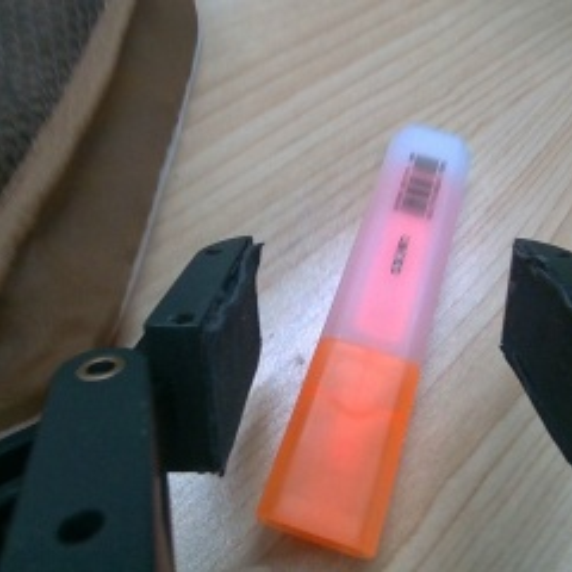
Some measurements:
**Give your best guess for how wide the orange highlighter is. Tell me briefly.**
I'd put it at 2.3 centimeters.

